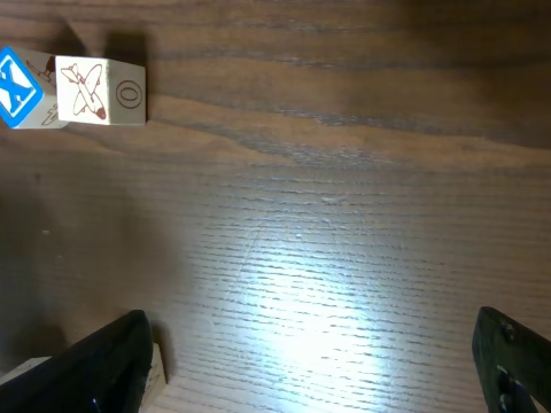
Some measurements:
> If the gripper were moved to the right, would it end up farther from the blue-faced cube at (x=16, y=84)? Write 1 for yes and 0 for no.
1
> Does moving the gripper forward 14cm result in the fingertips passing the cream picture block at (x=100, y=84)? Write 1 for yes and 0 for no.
1
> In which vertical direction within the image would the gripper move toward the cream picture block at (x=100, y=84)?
up
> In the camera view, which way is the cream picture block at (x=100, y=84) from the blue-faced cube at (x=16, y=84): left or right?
right
